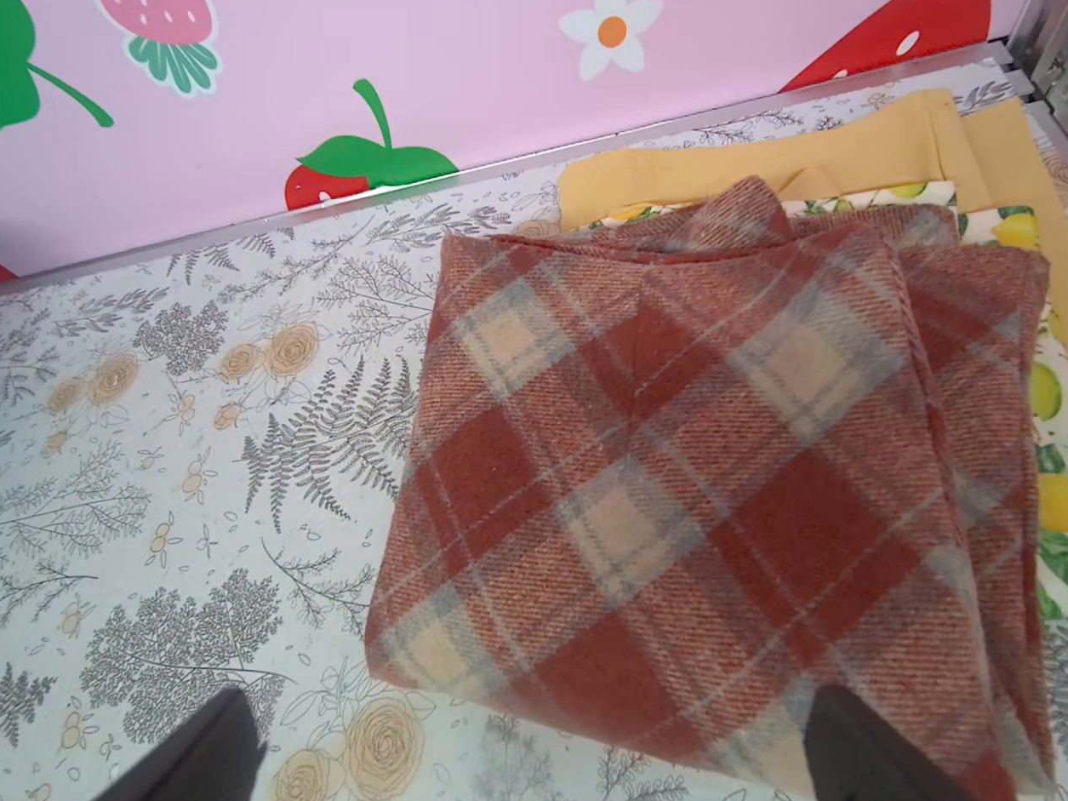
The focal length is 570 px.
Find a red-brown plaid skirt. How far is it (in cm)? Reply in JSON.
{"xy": [698, 475], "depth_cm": 21.7}
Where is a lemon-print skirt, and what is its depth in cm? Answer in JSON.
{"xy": [1059, 475], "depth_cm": 21.1}
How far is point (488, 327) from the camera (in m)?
0.263
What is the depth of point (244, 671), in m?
0.292
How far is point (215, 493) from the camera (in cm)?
34.8
